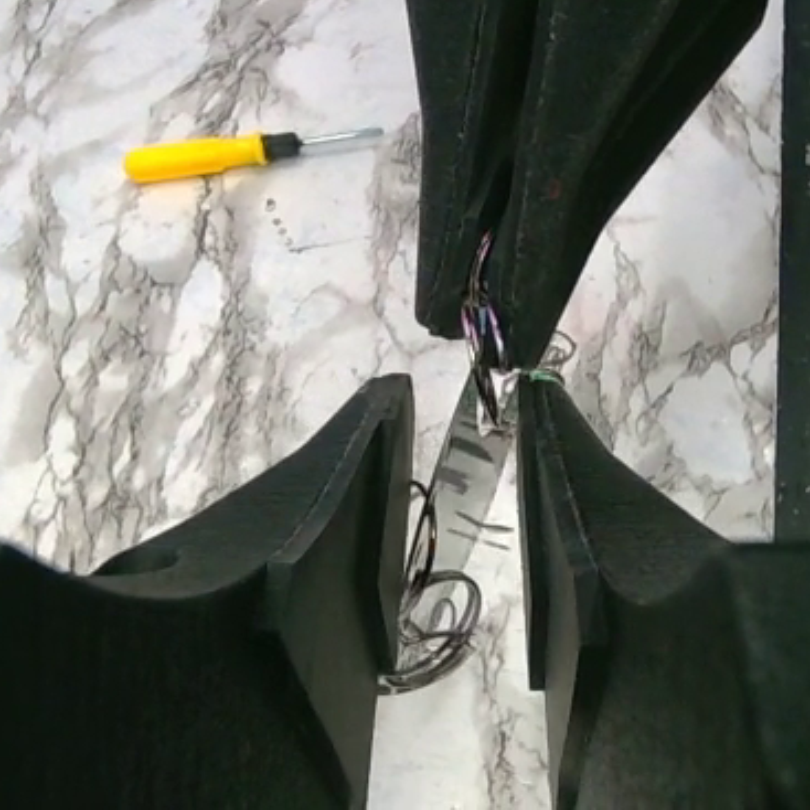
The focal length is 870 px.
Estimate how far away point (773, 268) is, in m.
0.433
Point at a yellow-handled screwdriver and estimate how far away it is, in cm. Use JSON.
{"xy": [204, 157], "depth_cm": 48.2}
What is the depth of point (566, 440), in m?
0.111
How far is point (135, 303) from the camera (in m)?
0.451
